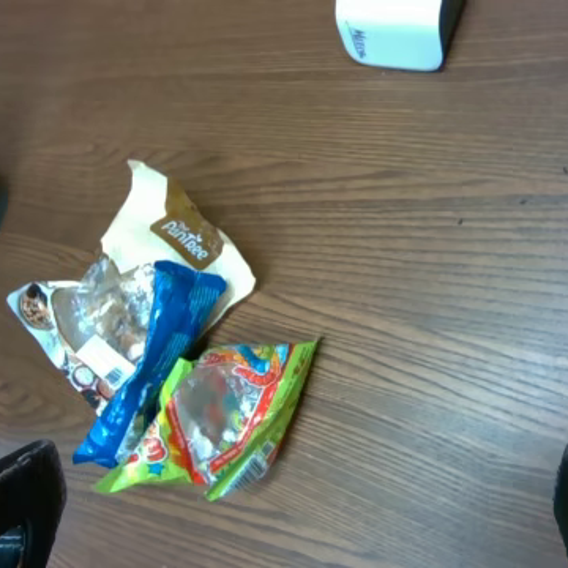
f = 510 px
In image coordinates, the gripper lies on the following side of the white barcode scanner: left.
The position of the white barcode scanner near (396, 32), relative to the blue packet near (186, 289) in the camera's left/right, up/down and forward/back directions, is 0.175 meters to the right, 0.203 meters up and 0.047 meters back.
